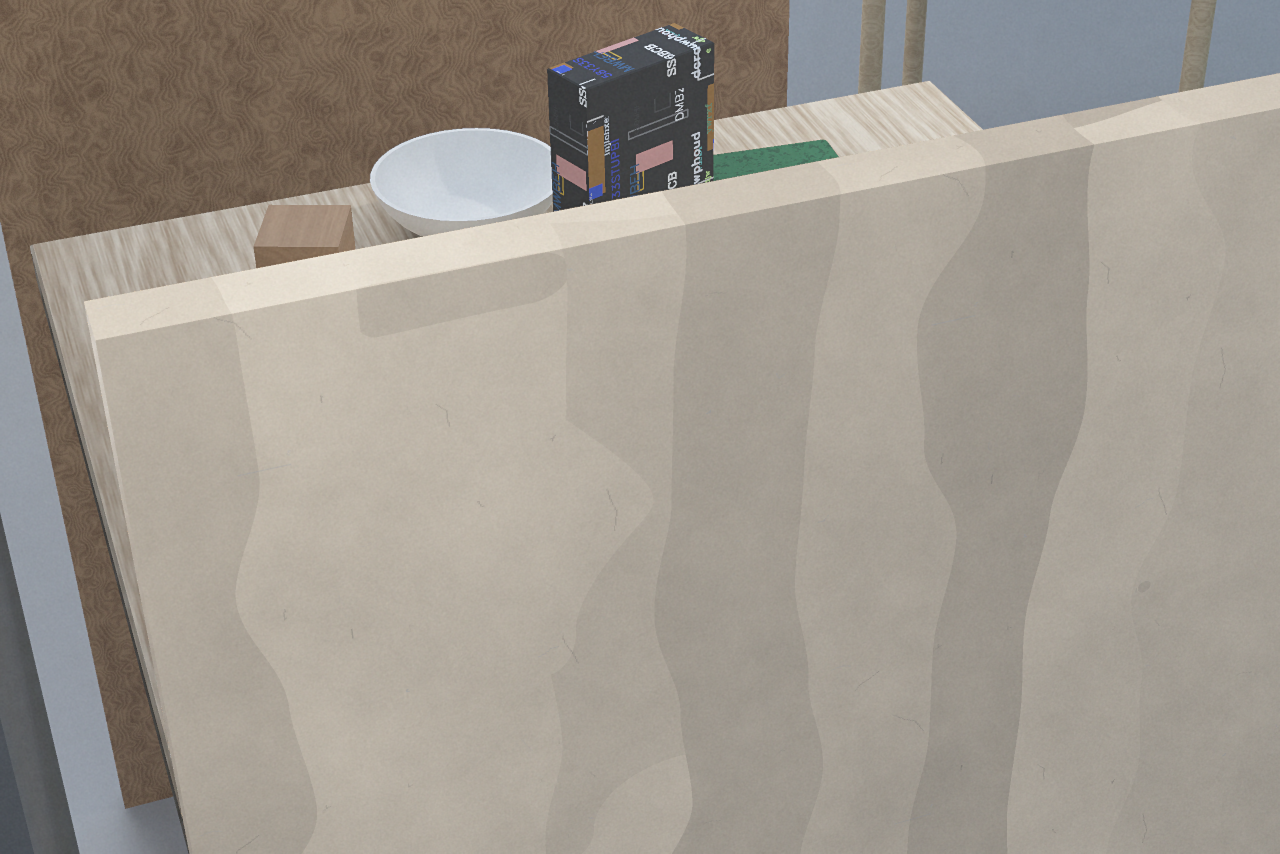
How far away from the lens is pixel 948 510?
0.677 m

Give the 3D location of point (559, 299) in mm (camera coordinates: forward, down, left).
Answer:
(581, -35, 22)

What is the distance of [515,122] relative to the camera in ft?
5.728

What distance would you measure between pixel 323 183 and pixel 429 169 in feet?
1.123

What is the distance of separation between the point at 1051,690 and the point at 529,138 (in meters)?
0.735

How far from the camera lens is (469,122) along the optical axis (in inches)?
68.16

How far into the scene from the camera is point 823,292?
61.2cm

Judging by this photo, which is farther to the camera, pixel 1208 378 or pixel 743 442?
pixel 1208 378

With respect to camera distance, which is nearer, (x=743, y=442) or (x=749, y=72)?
(x=743, y=442)

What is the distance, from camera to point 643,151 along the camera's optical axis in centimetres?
119.0

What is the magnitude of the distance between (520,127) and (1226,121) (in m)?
1.163

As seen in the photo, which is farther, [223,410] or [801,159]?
[801,159]

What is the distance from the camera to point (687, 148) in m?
1.211

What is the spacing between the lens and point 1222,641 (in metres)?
0.760

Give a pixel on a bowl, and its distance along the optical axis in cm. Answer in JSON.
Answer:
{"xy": [463, 179], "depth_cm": 139.9}

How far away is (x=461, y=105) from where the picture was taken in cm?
172.0

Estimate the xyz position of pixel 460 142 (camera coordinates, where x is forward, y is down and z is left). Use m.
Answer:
(1.401, -0.186, 0.117)

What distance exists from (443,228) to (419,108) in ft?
1.398
